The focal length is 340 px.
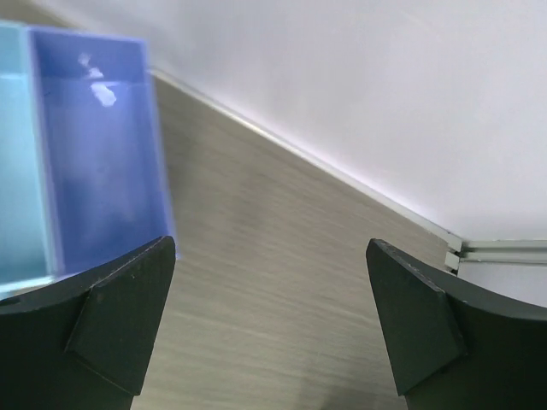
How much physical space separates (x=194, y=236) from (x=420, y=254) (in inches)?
12.46

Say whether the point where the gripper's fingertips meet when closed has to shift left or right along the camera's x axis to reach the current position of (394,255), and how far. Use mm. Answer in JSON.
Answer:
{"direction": "right", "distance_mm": 45}

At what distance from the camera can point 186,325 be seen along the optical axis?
0.31 metres

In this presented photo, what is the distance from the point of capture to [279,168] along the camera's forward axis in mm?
374

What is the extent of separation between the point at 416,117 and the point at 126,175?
25.8 centimetres

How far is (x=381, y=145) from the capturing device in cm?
34.4

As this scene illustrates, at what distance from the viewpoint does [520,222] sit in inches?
16.46

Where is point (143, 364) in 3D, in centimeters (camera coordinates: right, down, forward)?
(-4.6, 5.6, 11.6)

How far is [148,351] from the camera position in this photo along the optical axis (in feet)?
0.40

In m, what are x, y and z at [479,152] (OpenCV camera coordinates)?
(0.188, -0.048, 0.304)

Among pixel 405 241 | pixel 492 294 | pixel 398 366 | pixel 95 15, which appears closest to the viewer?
pixel 492 294

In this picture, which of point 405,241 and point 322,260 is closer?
point 322,260

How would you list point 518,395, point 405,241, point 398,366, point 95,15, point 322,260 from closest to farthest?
point 518,395, point 398,366, point 95,15, point 322,260, point 405,241

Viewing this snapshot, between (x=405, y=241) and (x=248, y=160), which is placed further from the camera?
(x=405, y=241)

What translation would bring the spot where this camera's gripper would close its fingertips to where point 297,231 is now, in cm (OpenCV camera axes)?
(2.8, 1.2, 22.6)

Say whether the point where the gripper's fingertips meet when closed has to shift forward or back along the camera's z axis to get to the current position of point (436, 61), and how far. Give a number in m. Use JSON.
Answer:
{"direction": "forward", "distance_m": 0.074}

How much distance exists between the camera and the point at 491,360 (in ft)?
0.21

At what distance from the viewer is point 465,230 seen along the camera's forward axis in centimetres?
49.6

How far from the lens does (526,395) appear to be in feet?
0.19

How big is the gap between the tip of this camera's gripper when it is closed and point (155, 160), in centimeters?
16.9

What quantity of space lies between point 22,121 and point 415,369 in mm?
317

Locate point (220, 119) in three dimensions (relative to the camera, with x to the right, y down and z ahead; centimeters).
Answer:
(-5.7, -8.9, 34.7)

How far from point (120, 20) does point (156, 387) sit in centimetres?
31.6

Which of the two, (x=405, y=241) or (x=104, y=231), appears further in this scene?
(x=405, y=241)

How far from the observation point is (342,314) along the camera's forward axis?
1.285 ft

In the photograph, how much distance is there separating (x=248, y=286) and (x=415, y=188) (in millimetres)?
238

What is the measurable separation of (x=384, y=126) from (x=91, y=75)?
265 millimetres
